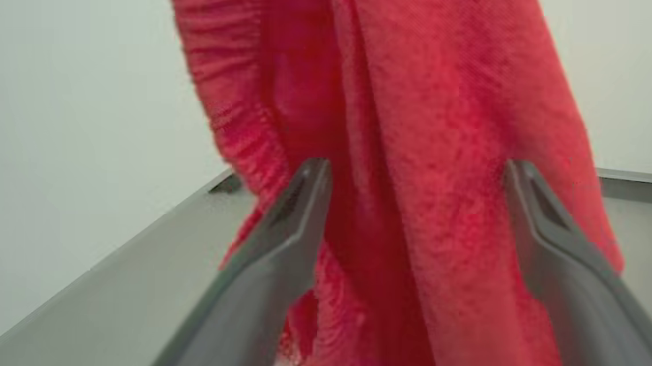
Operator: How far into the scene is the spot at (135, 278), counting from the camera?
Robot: 0.942 m
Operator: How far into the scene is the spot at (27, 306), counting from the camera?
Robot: 0.785 m
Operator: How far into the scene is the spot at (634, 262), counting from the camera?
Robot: 0.644 m
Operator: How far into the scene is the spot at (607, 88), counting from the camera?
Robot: 0.658 m
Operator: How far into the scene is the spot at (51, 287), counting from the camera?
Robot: 0.802 m
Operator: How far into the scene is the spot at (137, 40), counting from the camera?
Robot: 0.811 m
